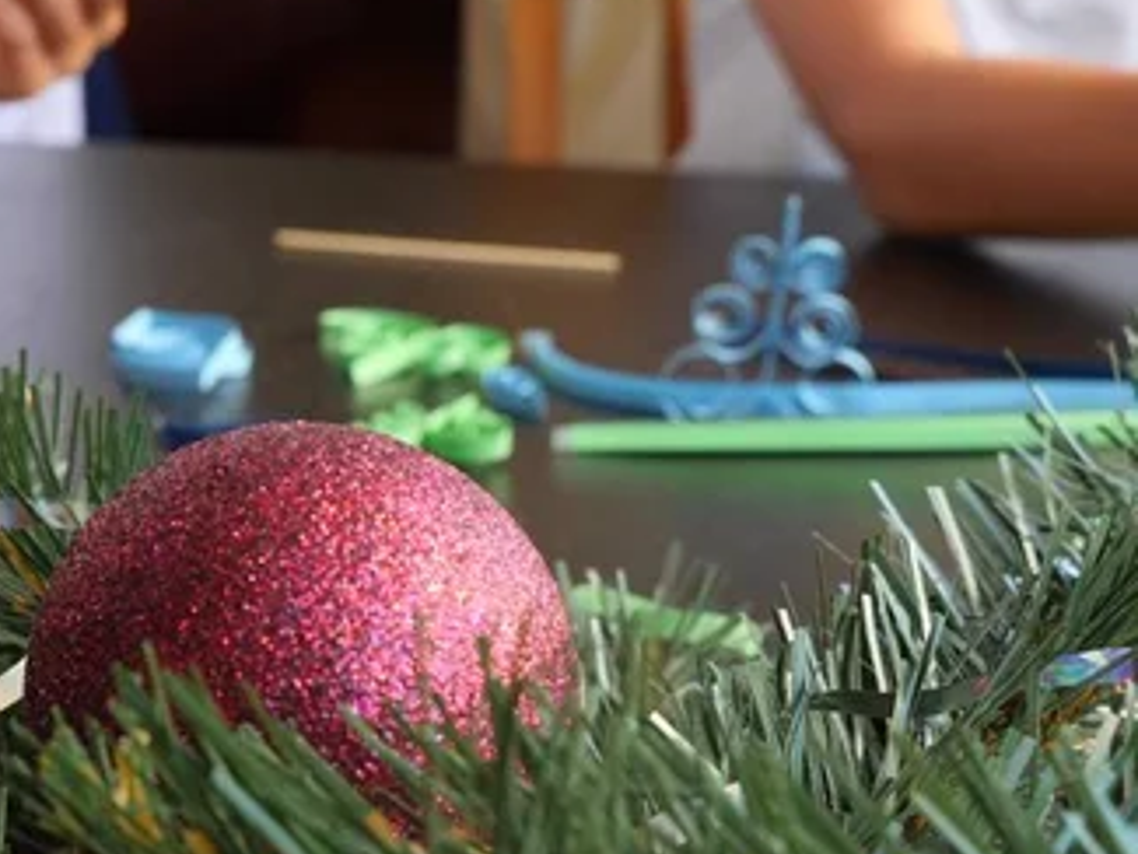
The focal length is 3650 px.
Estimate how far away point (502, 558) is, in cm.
53.5
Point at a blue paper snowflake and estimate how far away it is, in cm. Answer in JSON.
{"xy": [779, 313], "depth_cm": 94.5}
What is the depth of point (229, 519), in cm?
53.0
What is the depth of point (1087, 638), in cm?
55.1
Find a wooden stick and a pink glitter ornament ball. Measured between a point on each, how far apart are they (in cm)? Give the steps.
Wooden stick: pixel (449, 253), depth ≈ 107.7 cm
Pink glitter ornament ball: pixel (306, 586), depth ≈ 52.4 cm
Offset across the image ≈ 11.8 cm
Depth offset = 107.7 − 52.4 = 55.3 cm
Distance = √(offset across the image² + depth offset²) = √(11.8² + 55.3²) = 56.5 cm
